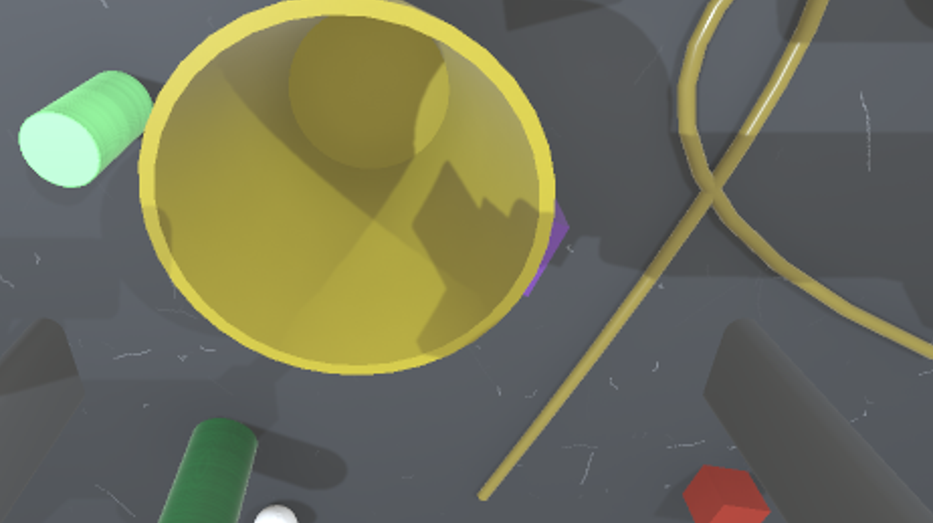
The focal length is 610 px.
<question>how should the end effector move to reach the cube located at <726, 503>, relative to itself
Give it in centimeters. No need to be exact. Number only. Use signs: + is right and up and forward.</question>
<answer>15, -17, 12</answer>
<question>how should the end effector move to reach the cylinder located at <85, 128>, relative to itself
Give it in centimeters. No need to be exact. Number only. Use signs: + is right and up and forward.</question>
<answer>-8, 1, 9</answer>
<question>how should the end effector move to reach the cylinder located at <198, 517>, relative to itself
Give it in centimeters. No need to be exact. Number only. Positive means right and up and forward.</question>
<answer>-8, -15, 9</answer>
<question>how should the end effector move to reach the spot at <604, 443>, relative to itself
Give it in centimeters. No need to be exact. Number only. Use signs: + is right and up and forward.</question>
<answer>10, -16, 14</answer>
<question>how should the end effector move to reach the spot at <285, 412>, relative to itself
Give it in centimeters. No need to be exact. Number only. Count right and up and forward as positive.</question>
<answer>-5, -14, 14</answer>
<question>From the fingertips, how far forward (along the gripper axis) is the cup? Give it in centimeters. No need to be exact. Number only.</question>
<answer>12</answer>
